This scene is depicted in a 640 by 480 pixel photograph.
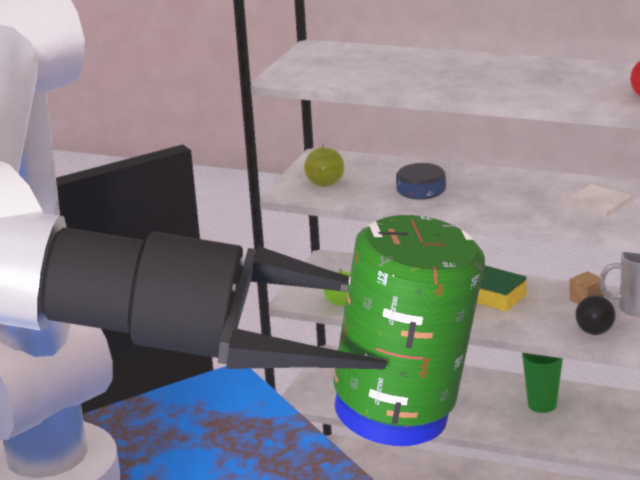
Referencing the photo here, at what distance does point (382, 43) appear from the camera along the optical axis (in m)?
4.044

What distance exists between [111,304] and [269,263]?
0.372 ft

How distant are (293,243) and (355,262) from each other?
3022 millimetres

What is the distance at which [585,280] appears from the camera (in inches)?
104.14

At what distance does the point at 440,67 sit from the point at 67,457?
1.376 m

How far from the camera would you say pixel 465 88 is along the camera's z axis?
246.0 centimetres

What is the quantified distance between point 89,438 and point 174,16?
297.4 centimetres

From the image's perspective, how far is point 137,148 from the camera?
14.723 ft

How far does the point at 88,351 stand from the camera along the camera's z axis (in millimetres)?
1312

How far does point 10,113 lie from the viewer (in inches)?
41.59

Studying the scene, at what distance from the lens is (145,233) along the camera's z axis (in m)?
1.577

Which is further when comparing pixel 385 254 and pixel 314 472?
pixel 314 472

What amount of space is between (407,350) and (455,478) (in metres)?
2.076

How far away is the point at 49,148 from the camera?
1.222 m

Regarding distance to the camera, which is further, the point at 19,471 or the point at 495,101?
the point at 495,101

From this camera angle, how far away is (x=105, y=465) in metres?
1.351

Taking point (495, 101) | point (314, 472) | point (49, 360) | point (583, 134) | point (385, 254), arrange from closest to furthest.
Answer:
point (385, 254)
point (49, 360)
point (314, 472)
point (495, 101)
point (583, 134)

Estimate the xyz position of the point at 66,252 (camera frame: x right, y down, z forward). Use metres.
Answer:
(-0.154, 0.008, 0.924)

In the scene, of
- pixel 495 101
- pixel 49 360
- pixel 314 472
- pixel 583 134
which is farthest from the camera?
pixel 583 134

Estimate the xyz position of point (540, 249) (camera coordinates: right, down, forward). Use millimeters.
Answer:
(553, 24, 3820)

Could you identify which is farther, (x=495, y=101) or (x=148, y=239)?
(x=495, y=101)

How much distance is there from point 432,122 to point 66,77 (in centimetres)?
294.3

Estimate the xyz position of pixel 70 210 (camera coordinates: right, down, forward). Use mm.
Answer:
(-249, -29, 1523)
